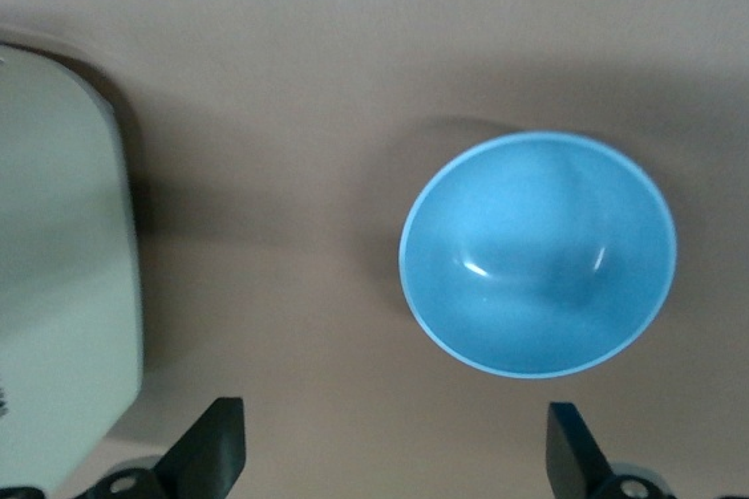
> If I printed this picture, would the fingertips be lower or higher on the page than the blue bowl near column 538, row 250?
lower
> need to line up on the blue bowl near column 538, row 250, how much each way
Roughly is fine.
75 mm to the right; 41 mm up
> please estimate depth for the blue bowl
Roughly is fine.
about 308 mm
